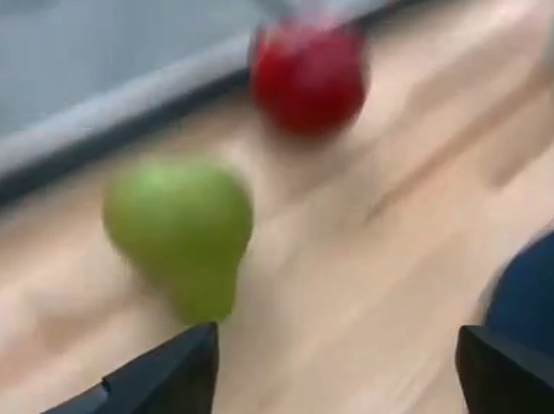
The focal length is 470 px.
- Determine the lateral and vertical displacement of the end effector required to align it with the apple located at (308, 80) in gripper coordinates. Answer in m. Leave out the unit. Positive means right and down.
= (-0.008, -0.064)
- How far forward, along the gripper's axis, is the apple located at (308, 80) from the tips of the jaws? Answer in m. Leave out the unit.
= 0.237
